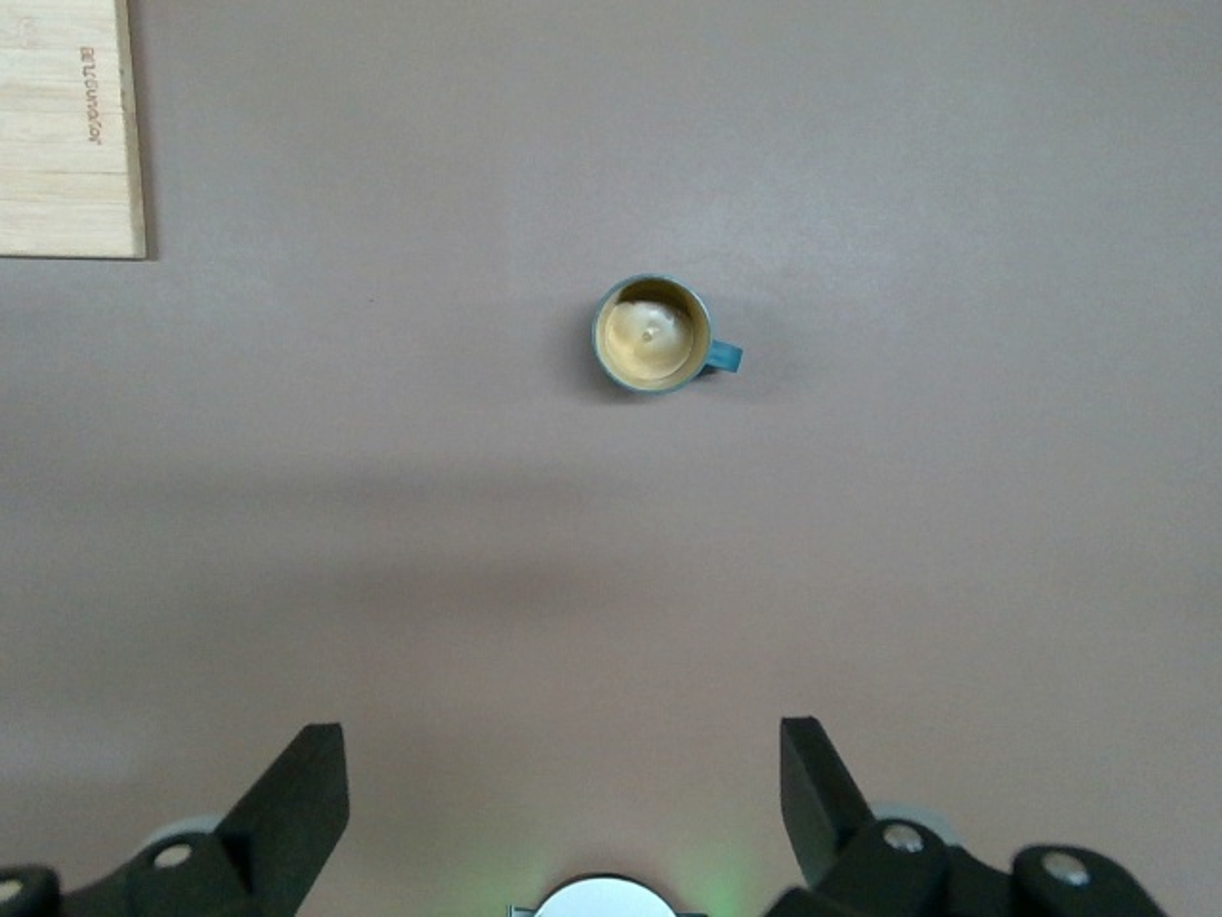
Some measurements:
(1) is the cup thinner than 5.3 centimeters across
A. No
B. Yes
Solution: A
